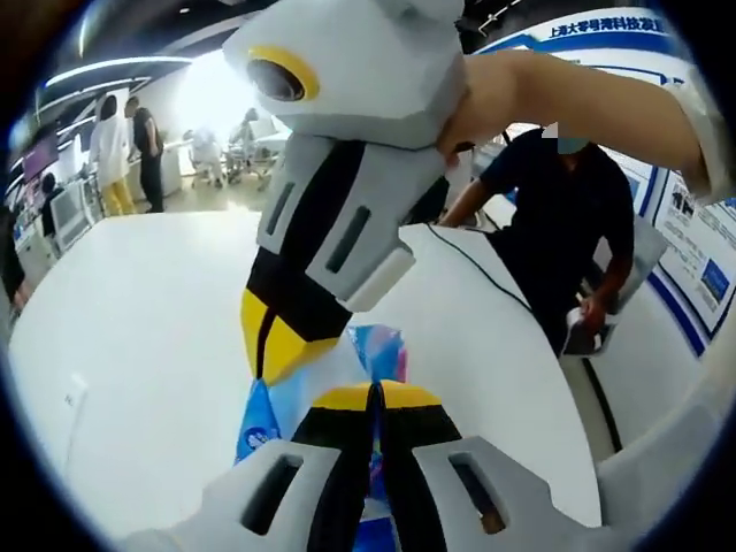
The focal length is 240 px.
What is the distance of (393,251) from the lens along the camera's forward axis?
80 mm

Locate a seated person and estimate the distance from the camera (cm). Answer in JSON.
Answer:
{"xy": [564, 219], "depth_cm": 56.9}

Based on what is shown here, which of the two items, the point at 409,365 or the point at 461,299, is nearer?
the point at 409,365

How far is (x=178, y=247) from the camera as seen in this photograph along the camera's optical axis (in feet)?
1.046

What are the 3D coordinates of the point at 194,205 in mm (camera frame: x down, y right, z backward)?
(-840, -2227, -2275)

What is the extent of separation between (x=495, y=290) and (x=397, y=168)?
0.993ft

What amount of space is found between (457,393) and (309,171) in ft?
0.688

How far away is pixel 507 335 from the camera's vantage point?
0.843 feet

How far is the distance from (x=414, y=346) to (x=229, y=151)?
12.278 ft

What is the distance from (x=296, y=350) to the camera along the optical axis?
0.091 meters

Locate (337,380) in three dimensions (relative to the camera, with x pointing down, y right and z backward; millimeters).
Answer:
(93, -34, -197)

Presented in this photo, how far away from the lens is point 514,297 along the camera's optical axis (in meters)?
0.312

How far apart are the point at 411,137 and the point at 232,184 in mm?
3698

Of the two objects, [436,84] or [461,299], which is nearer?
[436,84]

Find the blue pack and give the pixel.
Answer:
(380, 351)

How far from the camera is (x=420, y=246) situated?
1.298 feet

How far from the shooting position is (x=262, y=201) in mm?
2434

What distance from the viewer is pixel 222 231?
0.373m

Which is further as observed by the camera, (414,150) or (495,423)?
(495,423)
